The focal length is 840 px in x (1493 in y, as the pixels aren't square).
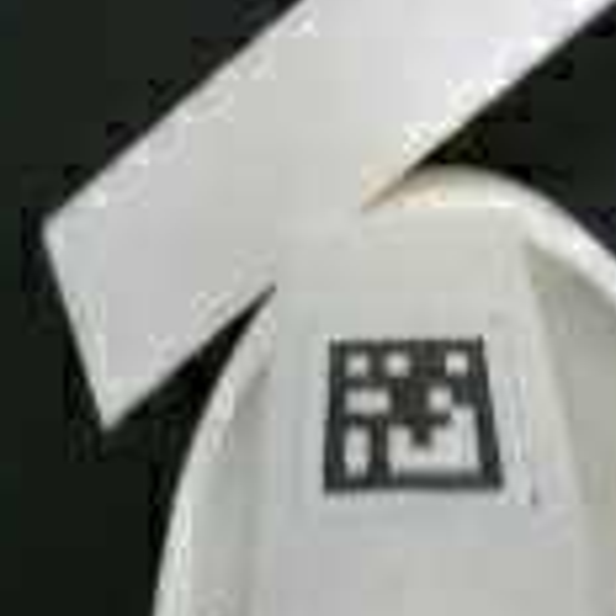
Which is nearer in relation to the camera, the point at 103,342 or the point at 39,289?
the point at 103,342

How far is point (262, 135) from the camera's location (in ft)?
0.44

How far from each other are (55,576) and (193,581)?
0.05 metres

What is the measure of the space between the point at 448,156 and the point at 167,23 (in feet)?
0.18

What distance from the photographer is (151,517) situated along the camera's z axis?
0.574 feet

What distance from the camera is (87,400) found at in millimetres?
174

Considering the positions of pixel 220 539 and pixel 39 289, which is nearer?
pixel 220 539

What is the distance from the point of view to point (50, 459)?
176 millimetres

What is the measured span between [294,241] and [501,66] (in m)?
0.04

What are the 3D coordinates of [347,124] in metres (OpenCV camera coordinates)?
(0.006, -0.016, 0.131)

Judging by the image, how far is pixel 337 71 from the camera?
0.13m

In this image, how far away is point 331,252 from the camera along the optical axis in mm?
128

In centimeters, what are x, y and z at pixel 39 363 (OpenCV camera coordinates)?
(-5.4, 0.6, 17.5)

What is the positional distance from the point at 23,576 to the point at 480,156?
105 mm

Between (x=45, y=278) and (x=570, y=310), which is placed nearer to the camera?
(x=570, y=310)

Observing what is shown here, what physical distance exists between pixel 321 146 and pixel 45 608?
8.9cm

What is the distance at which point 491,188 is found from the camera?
0.453 ft

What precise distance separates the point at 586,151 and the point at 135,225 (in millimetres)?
84

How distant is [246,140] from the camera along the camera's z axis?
0.438 ft

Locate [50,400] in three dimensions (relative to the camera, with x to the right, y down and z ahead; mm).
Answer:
(-52, 11, 175)

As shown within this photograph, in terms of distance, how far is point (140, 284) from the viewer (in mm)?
138
